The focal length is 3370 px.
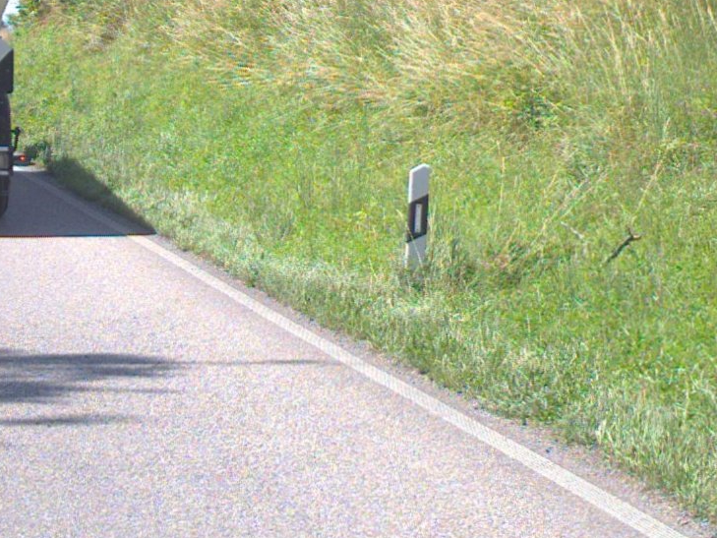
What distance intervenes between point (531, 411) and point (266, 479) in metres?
2.56

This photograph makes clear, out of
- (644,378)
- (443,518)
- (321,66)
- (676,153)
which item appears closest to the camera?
(443,518)

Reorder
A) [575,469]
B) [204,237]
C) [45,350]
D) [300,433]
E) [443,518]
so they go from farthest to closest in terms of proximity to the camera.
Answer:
[204,237], [45,350], [300,433], [575,469], [443,518]

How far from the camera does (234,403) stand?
1556 centimetres

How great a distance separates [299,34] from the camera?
4097cm

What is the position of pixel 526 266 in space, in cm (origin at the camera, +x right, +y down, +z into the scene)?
(108, -2, 2167)

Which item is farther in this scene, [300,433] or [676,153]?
[676,153]

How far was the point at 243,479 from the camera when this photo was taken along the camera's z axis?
12829 millimetres

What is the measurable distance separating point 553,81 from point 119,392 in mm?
12462

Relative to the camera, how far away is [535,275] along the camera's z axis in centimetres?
2144

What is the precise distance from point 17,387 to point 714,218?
255 inches

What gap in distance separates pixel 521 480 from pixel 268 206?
1648 centimetres

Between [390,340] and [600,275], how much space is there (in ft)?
6.27

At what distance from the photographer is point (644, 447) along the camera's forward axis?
529 inches

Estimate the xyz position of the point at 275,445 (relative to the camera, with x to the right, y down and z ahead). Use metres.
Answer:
(-0.34, 0.72, 13.92)

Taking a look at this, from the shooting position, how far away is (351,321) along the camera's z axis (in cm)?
1990

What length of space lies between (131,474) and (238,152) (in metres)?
22.7

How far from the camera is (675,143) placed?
79.2ft

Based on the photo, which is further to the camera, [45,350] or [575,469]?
[45,350]

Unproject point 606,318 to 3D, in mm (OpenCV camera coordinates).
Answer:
(1312, 258, 17969)

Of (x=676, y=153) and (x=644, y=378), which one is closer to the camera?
(x=644, y=378)

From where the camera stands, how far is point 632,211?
74.9 ft

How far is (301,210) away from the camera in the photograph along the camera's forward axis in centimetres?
2726
